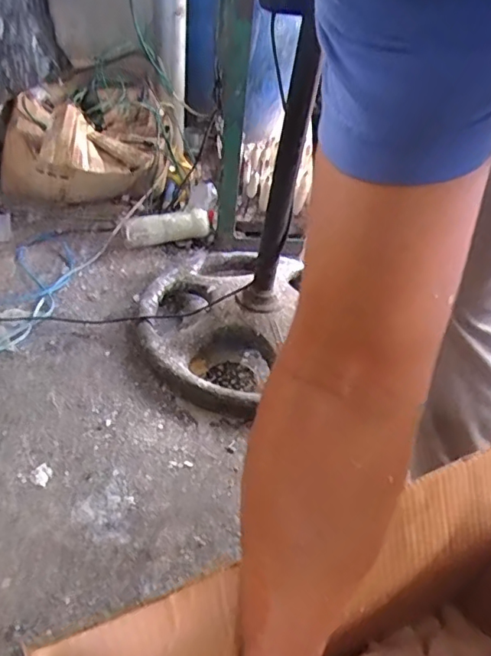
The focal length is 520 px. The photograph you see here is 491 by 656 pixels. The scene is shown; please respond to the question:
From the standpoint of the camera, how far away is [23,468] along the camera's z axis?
2.441 feet

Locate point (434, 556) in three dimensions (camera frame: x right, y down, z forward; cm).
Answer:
(16.2, 19.6, 44.7)

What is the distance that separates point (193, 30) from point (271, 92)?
1.067ft

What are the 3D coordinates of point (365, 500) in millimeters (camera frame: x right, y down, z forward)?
(69, 99, 299)

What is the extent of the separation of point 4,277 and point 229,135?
0.552 m

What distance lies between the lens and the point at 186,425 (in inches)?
33.05

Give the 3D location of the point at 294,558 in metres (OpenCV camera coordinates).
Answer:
(0.028, 0.131, 0.294)

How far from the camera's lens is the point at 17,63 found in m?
1.125

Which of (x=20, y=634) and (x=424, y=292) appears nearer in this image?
(x=424, y=292)

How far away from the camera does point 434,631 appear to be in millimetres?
545

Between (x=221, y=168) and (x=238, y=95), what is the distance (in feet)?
0.490

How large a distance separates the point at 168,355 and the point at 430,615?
551 millimetres

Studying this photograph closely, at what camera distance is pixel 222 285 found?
101.5 centimetres

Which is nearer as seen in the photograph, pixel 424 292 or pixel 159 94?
pixel 424 292

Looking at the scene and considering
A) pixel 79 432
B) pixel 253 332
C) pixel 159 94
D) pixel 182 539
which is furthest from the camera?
pixel 159 94

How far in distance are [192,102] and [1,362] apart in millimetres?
1010

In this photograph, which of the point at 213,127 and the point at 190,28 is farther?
the point at 190,28

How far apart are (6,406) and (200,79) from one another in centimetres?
115.0

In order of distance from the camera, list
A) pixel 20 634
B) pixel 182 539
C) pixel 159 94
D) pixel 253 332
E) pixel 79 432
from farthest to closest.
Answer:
1. pixel 159 94
2. pixel 253 332
3. pixel 79 432
4. pixel 182 539
5. pixel 20 634

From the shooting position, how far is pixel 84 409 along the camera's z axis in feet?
2.751

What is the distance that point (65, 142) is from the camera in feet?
3.861

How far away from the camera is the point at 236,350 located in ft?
3.168

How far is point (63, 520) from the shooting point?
0.691 metres
